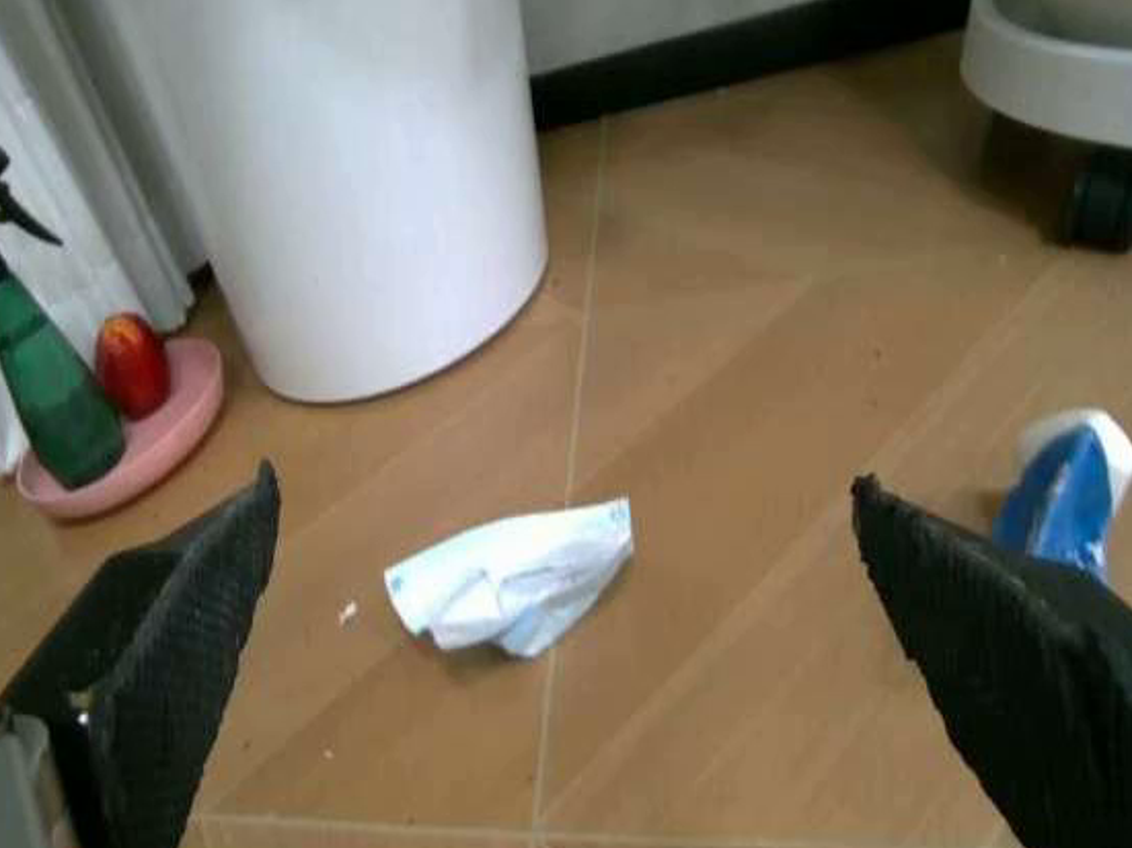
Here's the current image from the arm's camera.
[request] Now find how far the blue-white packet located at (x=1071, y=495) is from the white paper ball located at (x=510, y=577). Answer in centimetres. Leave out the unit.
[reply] 29.3
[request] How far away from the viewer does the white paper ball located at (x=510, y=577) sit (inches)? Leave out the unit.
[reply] 16.7
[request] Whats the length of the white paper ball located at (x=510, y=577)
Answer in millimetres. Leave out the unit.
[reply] 144
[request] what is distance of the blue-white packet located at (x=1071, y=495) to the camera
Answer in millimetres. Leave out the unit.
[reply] 323
